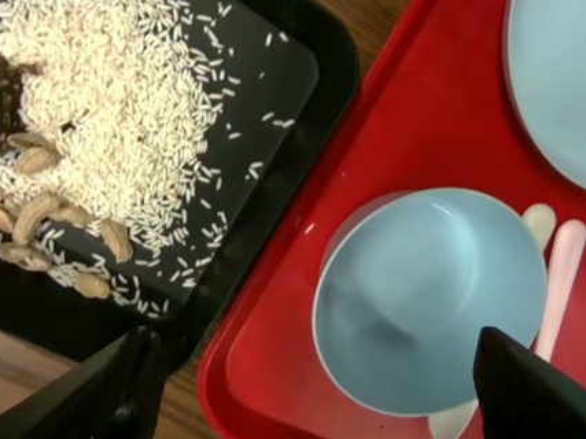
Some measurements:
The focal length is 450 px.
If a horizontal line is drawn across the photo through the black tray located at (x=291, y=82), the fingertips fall below it.
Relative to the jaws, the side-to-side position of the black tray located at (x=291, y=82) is 1.4 cm to the left.
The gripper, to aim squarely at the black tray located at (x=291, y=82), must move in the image up.
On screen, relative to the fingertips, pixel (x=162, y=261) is higher.
